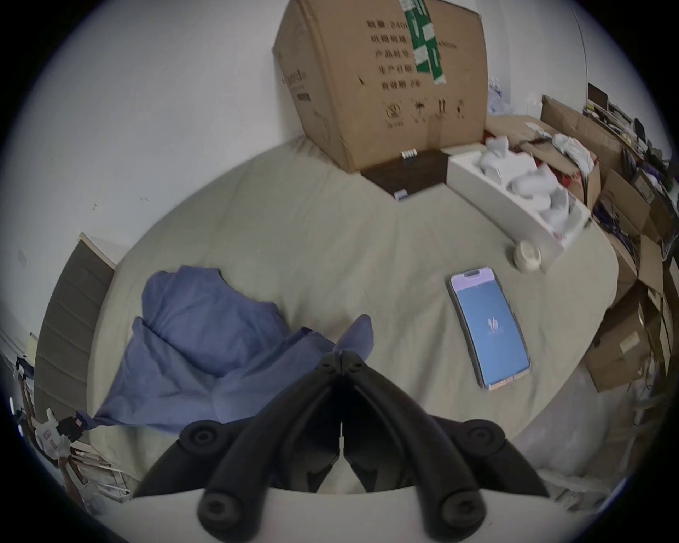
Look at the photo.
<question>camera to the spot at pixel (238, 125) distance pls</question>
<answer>Approx. 70 centimeters.</answer>
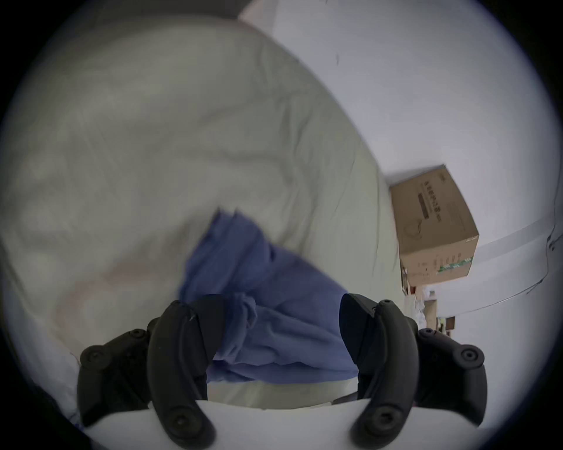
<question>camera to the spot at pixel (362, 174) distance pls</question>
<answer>Approx. 66 centimeters.</answer>
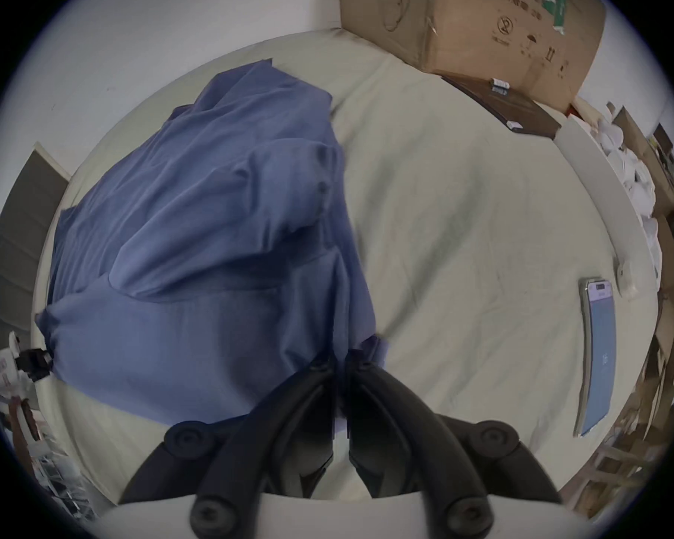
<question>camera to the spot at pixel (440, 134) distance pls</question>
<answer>Approx. 16 centimeters.</answer>
